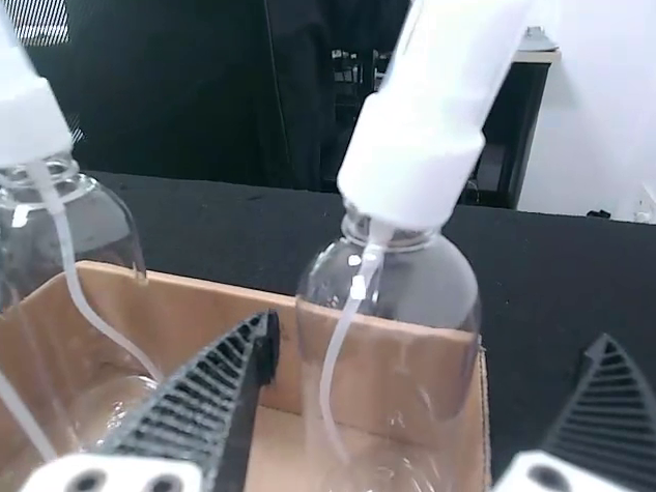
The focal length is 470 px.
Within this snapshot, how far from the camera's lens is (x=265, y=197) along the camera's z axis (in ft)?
1.018

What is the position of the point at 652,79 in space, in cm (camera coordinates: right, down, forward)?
(79.6, -41.0, 116.1)

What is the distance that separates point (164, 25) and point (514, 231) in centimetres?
40.3

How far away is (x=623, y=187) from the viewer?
129.0 centimetres

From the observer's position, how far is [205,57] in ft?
1.627

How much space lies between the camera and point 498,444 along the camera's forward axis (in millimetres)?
166

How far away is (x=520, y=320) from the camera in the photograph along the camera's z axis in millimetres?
215

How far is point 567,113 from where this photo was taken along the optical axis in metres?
1.321

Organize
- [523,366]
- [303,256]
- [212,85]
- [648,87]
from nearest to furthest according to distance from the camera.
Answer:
[523,366] < [303,256] < [212,85] < [648,87]

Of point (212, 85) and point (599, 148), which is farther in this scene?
point (599, 148)

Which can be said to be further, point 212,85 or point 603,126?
point 603,126

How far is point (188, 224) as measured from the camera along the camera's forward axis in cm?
28.5

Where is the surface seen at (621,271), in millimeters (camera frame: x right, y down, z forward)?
(148, 13, 242)

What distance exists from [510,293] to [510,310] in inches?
0.48

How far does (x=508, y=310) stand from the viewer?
0.722 feet

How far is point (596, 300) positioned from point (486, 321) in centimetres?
5.6

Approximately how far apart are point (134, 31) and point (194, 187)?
0.857ft

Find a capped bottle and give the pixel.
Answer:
(396, 297)
